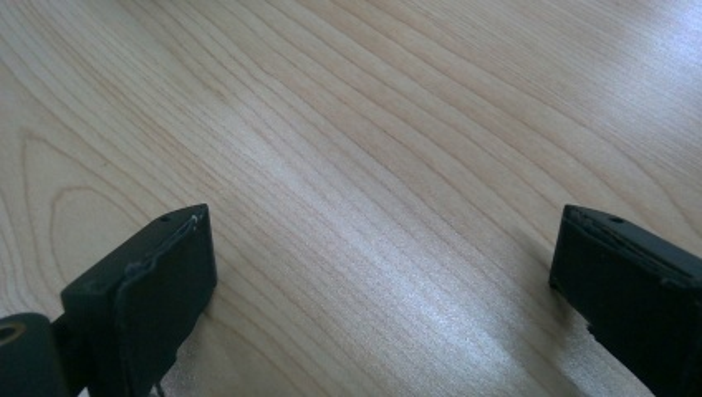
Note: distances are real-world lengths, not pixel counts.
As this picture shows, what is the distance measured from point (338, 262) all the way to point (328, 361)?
0.084 ft

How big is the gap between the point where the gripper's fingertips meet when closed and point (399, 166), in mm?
20

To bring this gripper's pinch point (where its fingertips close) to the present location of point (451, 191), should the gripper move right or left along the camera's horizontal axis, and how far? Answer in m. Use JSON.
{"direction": "right", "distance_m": 0.022}

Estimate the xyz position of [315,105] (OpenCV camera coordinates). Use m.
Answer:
(-0.012, -0.033, 0.126)

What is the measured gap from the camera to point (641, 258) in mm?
63

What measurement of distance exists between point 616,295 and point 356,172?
7.2 cm

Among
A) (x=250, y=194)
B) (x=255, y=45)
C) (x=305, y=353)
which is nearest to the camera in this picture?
(x=305, y=353)

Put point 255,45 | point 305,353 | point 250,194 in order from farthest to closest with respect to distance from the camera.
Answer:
point 255,45
point 250,194
point 305,353

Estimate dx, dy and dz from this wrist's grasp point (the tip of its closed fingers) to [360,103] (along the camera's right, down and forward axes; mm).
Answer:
(-5, -42, 14)

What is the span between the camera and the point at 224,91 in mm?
129

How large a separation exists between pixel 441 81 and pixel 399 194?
0.050m

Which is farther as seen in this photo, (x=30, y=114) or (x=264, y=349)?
(x=30, y=114)

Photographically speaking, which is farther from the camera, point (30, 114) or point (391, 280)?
point (30, 114)

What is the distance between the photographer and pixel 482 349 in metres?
0.090

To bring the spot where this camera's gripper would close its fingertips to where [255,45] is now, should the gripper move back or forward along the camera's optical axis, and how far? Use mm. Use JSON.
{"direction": "forward", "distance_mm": 27}

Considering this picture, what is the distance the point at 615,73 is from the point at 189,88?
15.7cm

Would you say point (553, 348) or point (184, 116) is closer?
point (553, 348)

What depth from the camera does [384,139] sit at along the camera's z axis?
0.119 m

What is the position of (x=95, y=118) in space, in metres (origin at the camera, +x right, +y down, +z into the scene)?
(-0.088, -0.028, 0.124)

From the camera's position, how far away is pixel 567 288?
0.084 m

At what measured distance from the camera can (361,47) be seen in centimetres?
13.9

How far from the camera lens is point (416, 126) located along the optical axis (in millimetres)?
121

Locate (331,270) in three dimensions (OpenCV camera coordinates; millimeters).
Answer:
(-5, 20, 99)

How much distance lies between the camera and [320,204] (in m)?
0.109

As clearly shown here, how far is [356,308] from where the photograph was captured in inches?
3.73

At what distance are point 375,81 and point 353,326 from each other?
85mm
